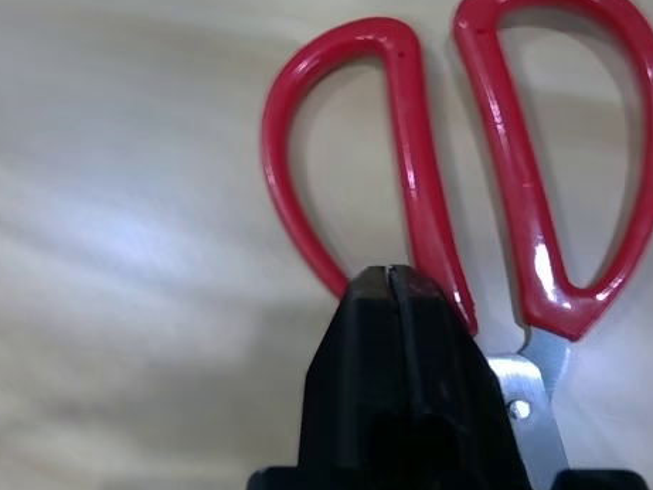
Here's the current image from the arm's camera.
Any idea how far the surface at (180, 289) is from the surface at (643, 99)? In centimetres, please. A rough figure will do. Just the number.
11

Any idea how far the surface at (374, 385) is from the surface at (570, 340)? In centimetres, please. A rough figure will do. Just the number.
5

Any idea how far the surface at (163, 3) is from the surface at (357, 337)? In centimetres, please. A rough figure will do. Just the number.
11

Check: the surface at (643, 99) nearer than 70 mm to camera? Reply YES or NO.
NO

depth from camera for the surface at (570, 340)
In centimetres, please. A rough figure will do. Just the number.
11

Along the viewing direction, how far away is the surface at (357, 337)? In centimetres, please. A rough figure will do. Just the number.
9

